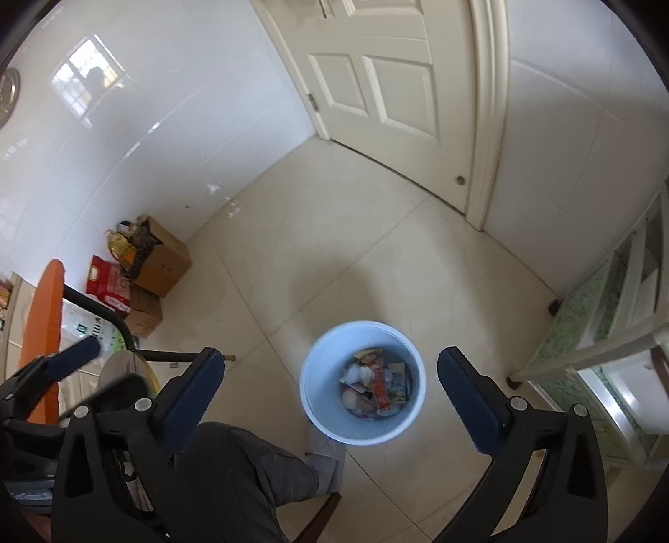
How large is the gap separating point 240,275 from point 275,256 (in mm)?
177

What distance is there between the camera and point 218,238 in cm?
119.1

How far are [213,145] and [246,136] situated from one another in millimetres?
172

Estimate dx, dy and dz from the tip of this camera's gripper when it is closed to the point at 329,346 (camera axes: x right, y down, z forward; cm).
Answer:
(-0.1, 12.6, 44.8)

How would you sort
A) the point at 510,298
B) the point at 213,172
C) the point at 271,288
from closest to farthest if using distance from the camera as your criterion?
1. the point at 510,298
2. the point at 271,288
3. the point at 213,172

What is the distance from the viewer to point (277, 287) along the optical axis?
0.964 m

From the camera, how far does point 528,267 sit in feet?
2.254

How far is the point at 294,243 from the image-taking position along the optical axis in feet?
3.371

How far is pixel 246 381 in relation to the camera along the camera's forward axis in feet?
2.742

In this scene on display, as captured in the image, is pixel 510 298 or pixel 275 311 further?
pixel 275 311

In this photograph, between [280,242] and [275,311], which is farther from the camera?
[280,242]

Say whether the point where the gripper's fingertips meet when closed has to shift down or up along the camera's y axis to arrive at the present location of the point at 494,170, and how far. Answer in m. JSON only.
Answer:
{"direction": "up", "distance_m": 0.323}

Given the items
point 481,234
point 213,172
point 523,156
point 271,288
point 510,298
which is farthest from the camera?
point 213,172

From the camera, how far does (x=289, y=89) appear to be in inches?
41.55

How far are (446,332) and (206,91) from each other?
1.341m

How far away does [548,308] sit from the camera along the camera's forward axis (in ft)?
2.007

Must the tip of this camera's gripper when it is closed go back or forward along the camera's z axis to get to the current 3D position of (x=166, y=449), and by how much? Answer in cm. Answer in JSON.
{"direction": "back", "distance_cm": 7.2}

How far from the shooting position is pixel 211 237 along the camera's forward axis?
3.986 feet

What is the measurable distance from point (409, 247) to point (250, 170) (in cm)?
92.9

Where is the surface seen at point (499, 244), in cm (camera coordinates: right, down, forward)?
(60.0, -10.8, 75.9)

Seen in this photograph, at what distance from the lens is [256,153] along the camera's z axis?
1.209 meters

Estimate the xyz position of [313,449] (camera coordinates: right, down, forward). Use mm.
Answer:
(-42, 477, 591)

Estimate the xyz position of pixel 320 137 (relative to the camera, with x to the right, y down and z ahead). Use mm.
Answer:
(-46, -780, 1309)

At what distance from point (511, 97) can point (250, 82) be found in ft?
3.558

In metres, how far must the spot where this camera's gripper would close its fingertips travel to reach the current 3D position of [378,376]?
0.587

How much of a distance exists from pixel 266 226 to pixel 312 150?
1.702 ft
